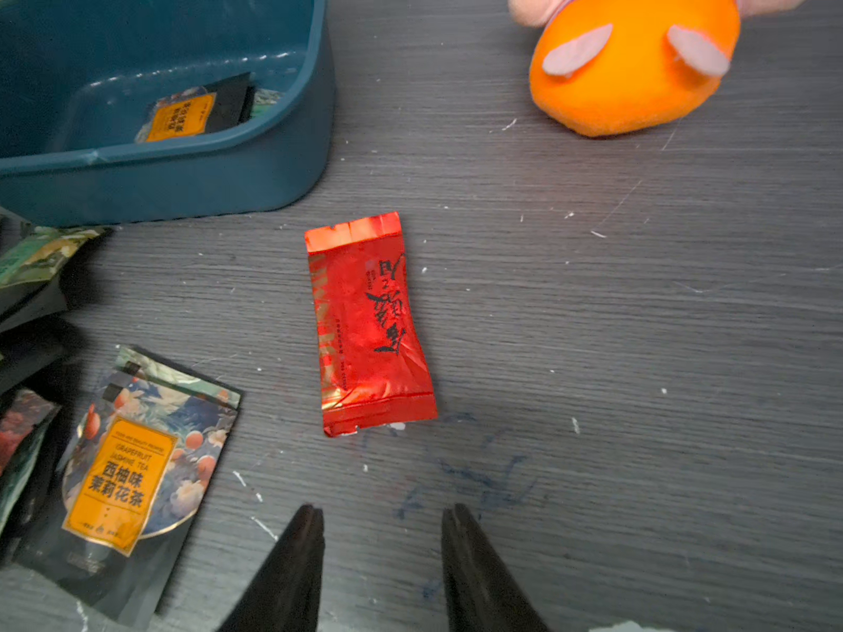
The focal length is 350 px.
Input: Could you work out the full three-part move from my fingertips to the plush doll seen at 635,71, in meters?
Output: 0.112 to the right, 0.110 up, 0.132 forward
